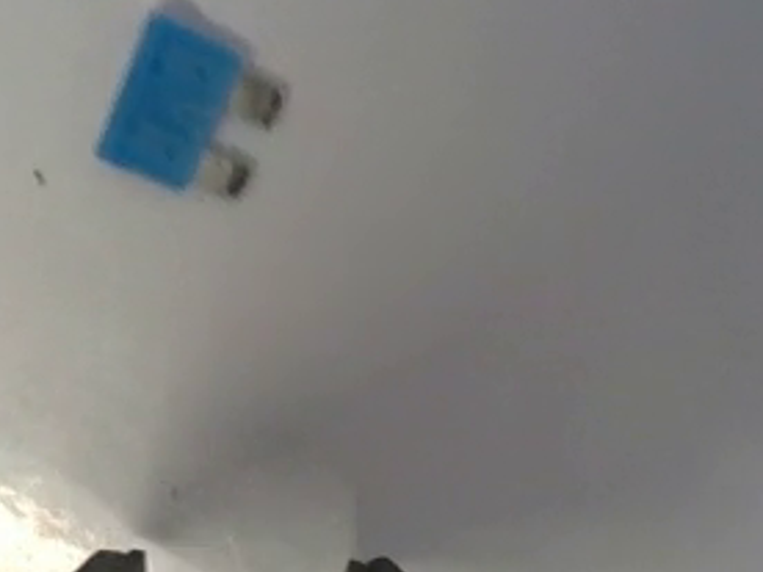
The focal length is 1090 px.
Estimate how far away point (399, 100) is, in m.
0.134
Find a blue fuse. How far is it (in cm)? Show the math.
Pixel: (189, 78)
Edges: (165, 183), (224, 40)
Size in the image = sqrt((224 - 165)**2 + (183 - 40)**2) = 155 px
Physical size ~ 1.9 cm
Depth = focal length * physical size / size in the image = 1090 * 1.9 / 155 = 13.4 cm
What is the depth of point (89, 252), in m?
0.143
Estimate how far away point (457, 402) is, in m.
0.148
